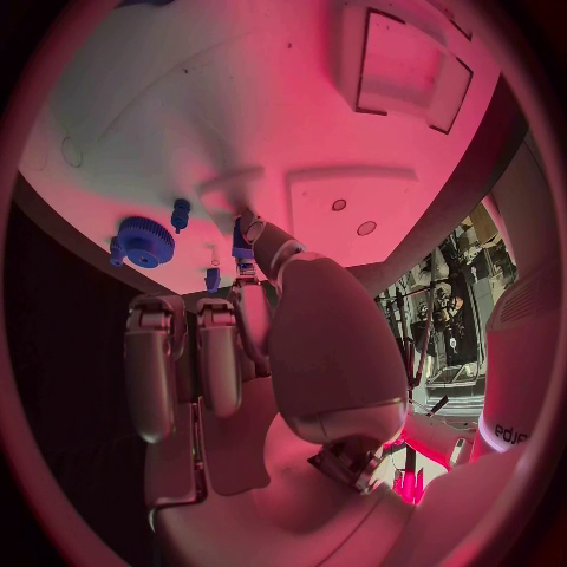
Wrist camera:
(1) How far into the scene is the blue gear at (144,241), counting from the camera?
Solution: 11.5 cm.
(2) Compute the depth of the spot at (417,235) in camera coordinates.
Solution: 18.3 cm.
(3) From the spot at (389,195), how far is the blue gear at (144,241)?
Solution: 22.3 cm.
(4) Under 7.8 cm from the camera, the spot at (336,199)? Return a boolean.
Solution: False
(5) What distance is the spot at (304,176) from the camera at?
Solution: 10.1 cm.
